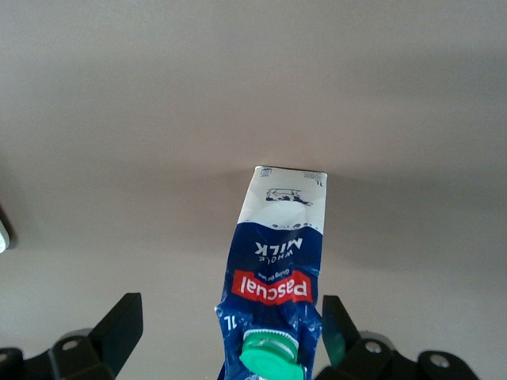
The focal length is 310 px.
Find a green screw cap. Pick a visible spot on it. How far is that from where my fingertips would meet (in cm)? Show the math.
Where the fingertips would meet: at (235, 302), depth ≈ 16.4 cm
Green screw cap: at (268, 355), depth ≈ 15.8 cm
Ahead = object depth − fingertip depth = 15.8 − 16.4 = -0.6 cm
Right of the fingertips ≈ 1.7 cm
Down from the fingertips ≈ 2.6 cm
Distance = √(ahead² + right² + down²) = √((-0.6)² + 1.7² + 2.6²) = 3.2 cm
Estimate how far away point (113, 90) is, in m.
0.311
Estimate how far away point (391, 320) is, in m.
0.401
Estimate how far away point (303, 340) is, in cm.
16.3
